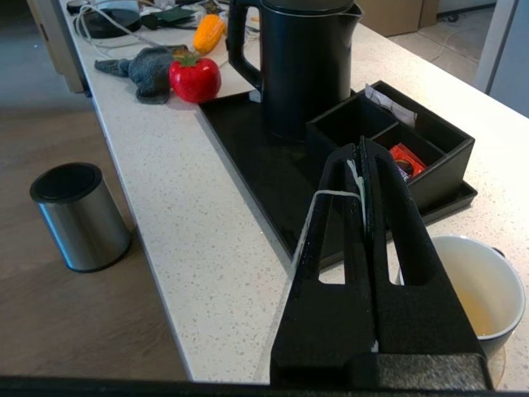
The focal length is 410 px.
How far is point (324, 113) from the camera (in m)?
0.527
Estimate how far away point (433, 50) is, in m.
2.895
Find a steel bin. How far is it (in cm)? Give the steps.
Position in the image: (80, 215)
Opposite edges: (57, 166), (107, 267)
Span in the image = √((107 - 57)² + (267 - 166)²) = 113 px
True span ≈ 39.2 cm
Depth = focal length × true span / span in the image = 410 × 39.2 / 113 = 142.2 cm
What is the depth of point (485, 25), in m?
3.272
